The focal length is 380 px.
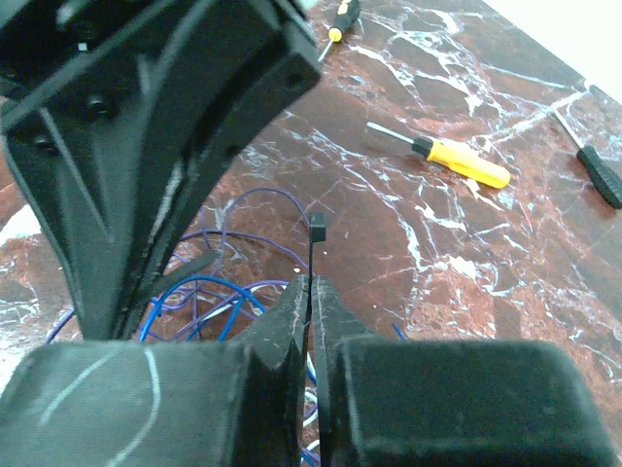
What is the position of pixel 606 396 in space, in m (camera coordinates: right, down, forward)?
(0.182, 0.099, 0.234)

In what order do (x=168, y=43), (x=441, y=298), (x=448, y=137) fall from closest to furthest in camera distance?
(x=168, y=43) < (x=441, y=298) < (x=448, y=137)

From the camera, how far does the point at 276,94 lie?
12.6cm

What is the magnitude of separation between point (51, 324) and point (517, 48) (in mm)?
611

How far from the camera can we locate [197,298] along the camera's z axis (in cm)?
22.5

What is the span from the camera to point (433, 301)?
0.830 ft

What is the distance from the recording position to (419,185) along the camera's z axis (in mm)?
319

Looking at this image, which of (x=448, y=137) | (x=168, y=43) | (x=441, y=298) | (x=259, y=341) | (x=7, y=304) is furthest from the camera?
(x=448, y=137)

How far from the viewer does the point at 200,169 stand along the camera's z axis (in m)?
0.128

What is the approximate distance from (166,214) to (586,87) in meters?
0.570

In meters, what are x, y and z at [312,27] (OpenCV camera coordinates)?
(-0.001, -0.247, 0.449)

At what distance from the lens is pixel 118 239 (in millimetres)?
123

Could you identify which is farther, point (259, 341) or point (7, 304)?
point (7, 304)

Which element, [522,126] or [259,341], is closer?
[259,341]

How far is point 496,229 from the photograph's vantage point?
11.97 inches

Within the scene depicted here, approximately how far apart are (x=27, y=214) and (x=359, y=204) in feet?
0.729

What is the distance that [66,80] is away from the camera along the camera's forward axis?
0.367ft

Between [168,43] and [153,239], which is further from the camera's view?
[153,239]

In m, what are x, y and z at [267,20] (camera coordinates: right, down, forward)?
(-0.012, -0.057, 0.100)

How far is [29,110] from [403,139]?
0.902ft

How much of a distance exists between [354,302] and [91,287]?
15.4 cm

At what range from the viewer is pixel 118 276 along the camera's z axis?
124 millimetres

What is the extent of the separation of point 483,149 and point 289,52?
0.305 metres
